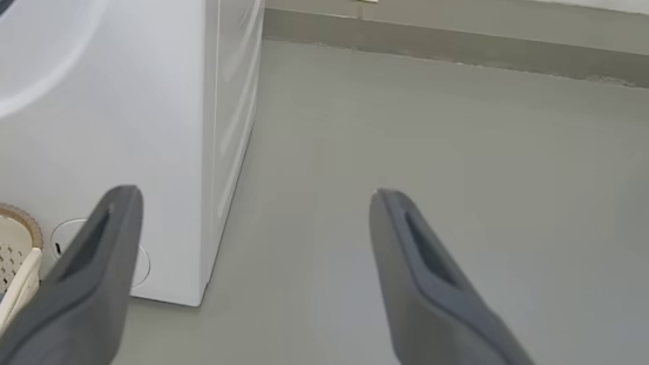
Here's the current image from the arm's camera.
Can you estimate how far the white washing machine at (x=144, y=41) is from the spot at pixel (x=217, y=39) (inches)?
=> 2.7 inches
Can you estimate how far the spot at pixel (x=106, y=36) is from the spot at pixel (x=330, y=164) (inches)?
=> 19.8 inches
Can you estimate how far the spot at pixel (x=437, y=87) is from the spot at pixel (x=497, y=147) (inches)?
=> 7.6 inches
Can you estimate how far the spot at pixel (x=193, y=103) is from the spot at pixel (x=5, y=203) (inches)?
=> 9.3 inches
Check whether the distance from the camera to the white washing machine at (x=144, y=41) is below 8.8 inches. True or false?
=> False
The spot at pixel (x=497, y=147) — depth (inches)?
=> 38.7 inches
